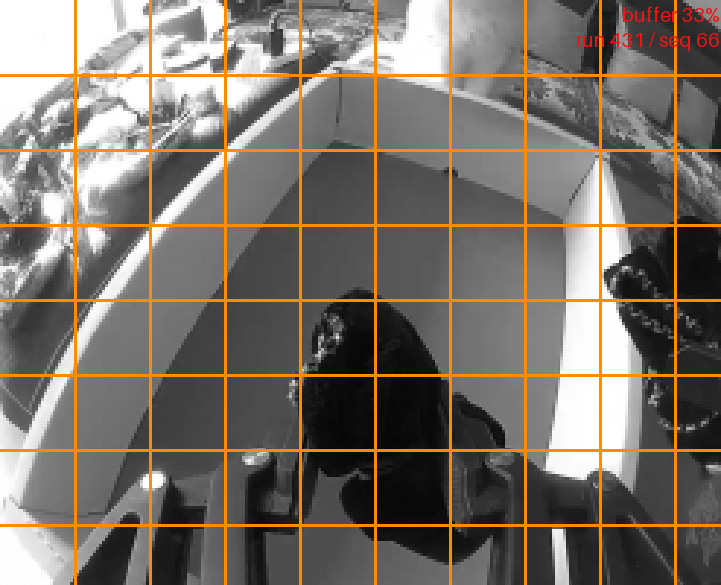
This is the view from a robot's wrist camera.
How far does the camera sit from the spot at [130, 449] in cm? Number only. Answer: 20.3
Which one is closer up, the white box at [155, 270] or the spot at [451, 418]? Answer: spot at [451, 418]
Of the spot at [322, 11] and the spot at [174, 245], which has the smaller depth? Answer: spot at [174, 245]
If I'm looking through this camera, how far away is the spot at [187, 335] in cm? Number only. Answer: 25.3
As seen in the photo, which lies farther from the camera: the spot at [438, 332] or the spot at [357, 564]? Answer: spot at [438, 332]
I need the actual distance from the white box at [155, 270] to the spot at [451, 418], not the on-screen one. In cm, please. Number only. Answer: 19.0
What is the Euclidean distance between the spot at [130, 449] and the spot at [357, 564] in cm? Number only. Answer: 18.4
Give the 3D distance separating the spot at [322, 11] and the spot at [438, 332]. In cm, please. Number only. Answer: 135.0
